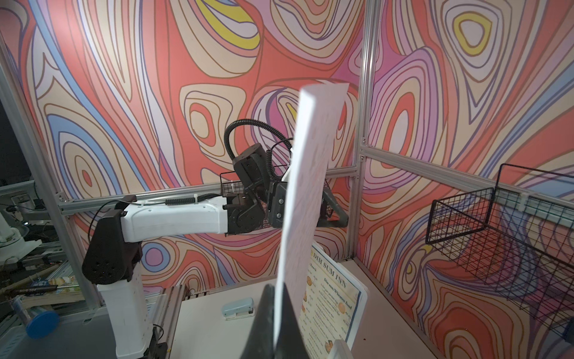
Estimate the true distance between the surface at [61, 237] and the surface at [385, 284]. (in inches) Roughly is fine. My estimate is 44 in.
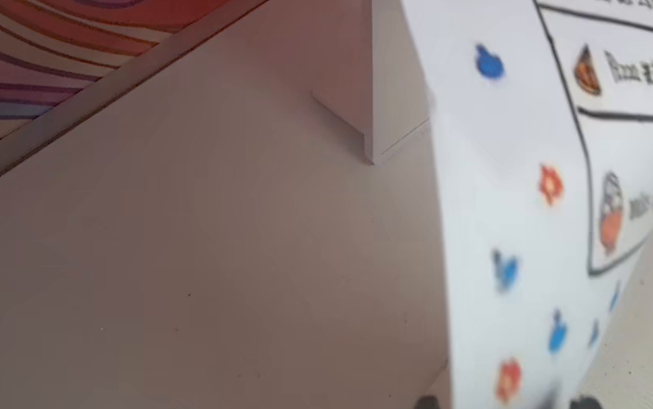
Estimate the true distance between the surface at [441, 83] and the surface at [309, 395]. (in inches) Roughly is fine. My estimate is 15 in.
